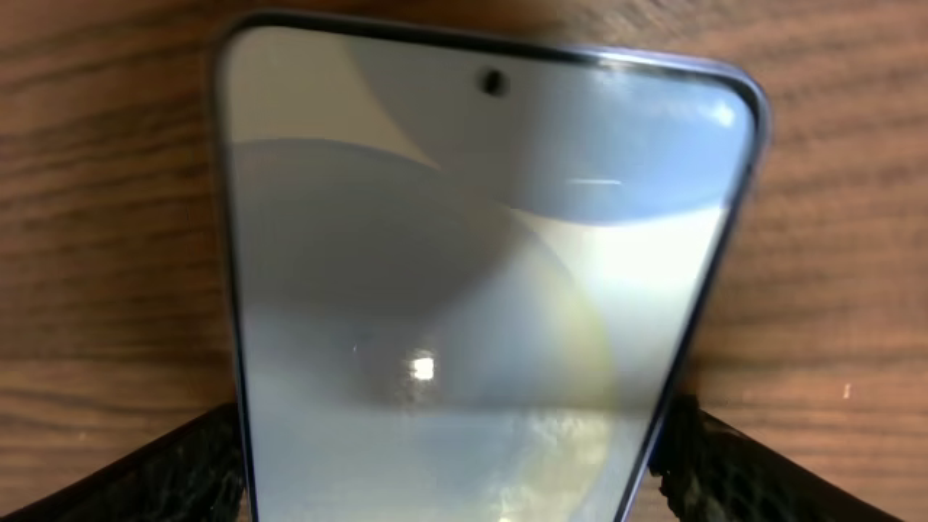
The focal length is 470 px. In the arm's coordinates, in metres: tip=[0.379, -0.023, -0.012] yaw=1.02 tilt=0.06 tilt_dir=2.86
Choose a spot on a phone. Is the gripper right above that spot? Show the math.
Phone: at (482, 186)
Spot straight below the gripper: (460, 428)
Gap right in the picture ≈ 0.003 m
Gap up in the picture ≈ 0.052 m
Picture right, in the arm's axes = (cos(yaw), sin(yaw)) = (cos(1.02), sin(1.02)) = (0.523, 0.852)
Picture up, in the arm's axes = (-sin(yaw), cos(yaw)) = (-0.852, 0.523)
Move = gap right · picture right + gap up · picture up = 0.003 · (0.523, 0.852) + 0.052 · (-0.852, 0.523) = (-0.043, 0.030) m
Goal = tip + move = (0.379, -0.023) + (-0.043, 0.030) = (0.336, 0.007) m
Length of the move = √((-0.043)² + 0.030²) = 0.052 m
Lined up (within 0.02 m)? 0.052 ≥ 0.02, so no
